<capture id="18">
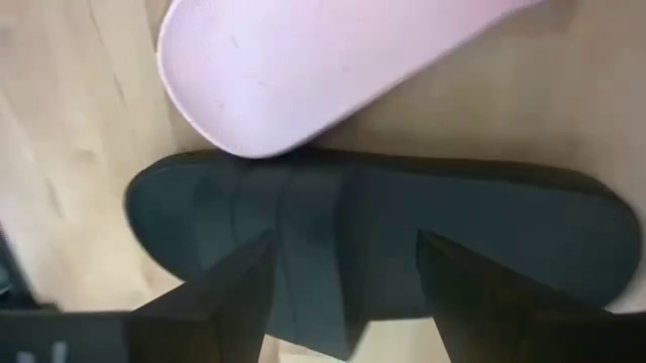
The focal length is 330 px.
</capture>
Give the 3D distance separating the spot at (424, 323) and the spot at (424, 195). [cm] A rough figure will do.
roughly 11cm
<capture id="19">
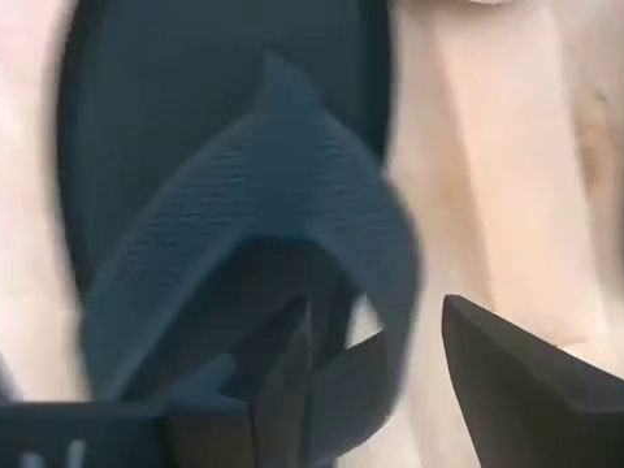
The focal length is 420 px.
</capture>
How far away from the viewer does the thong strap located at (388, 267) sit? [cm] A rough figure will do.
roughly 13cm
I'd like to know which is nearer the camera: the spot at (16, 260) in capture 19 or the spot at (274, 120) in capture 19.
the spot at (274, 120) in capture 19
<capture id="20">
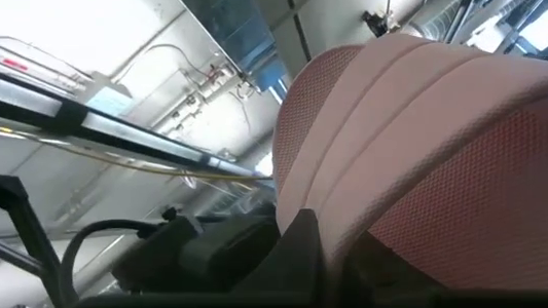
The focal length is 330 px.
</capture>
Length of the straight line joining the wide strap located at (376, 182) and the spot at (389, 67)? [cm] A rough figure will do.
roughly 5cm
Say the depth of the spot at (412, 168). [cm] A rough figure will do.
roughly 8cm
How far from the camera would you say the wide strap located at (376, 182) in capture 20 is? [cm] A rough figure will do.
roughly 8cm
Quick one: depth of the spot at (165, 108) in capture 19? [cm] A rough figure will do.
roughly 13cm
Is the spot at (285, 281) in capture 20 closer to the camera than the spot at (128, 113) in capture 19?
yep
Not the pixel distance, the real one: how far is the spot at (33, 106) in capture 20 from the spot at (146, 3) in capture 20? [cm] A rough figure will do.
roughly 123cm
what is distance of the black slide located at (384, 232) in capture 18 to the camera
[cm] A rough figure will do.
roughly 14cm
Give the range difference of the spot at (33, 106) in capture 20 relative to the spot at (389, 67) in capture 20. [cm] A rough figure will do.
roughly 113cm
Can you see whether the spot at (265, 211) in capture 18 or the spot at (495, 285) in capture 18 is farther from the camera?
the spot at (265, 211) in capture 18
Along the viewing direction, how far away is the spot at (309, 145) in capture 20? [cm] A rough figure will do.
roughly 12cm
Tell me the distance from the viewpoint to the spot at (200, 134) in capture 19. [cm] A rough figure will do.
roughly 13cm
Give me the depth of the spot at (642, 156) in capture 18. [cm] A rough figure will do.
roughly 15cm
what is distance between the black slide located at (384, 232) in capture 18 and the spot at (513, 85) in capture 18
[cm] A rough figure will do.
roughly 9cm
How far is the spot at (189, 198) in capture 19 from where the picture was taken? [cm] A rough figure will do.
roughly 12cm
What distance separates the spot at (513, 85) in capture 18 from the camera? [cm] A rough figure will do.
roughly 14cm
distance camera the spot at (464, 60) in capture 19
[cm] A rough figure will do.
roughly 14cm
